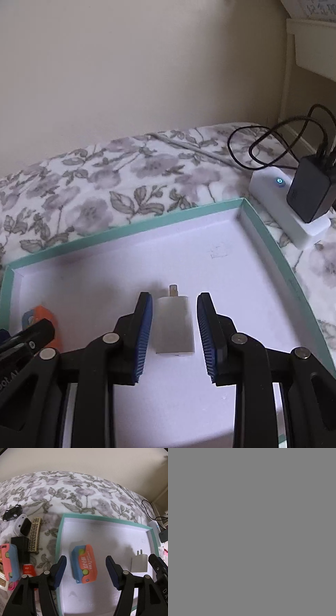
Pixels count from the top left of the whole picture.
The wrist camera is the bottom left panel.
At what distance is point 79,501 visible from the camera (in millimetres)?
214

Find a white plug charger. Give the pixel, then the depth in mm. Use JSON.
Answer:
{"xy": [139, 563], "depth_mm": 137}

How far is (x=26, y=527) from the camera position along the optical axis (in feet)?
0.459

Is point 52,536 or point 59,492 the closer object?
point 52,536

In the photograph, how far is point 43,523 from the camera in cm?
16.8

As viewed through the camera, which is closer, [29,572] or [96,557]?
[29,572]

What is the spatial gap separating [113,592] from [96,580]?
0.053m

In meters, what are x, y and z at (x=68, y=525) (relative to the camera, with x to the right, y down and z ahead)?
(-0.035, -0.014, 0.173)

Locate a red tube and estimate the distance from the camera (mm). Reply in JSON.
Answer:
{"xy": [27, 569], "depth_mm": 106}

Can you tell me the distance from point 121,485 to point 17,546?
0.491 metres

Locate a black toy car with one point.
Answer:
(13,512)

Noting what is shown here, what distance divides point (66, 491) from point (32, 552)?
0.653ft

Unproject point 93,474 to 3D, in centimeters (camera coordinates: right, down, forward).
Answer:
(4.2, -28.2, 31.2)

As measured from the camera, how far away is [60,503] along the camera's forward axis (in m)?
0.199

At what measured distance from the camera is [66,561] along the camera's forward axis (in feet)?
0.356

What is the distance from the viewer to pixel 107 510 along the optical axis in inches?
8.68

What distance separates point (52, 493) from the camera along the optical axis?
0.702ft

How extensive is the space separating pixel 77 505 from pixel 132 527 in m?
0.170

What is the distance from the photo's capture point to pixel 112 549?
0.170m

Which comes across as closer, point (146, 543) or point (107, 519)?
point (107, 519)

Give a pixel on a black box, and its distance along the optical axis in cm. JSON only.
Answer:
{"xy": [20, 543], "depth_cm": 11.3}

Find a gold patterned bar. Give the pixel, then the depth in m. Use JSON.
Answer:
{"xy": [34, 536], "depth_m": 0.139}
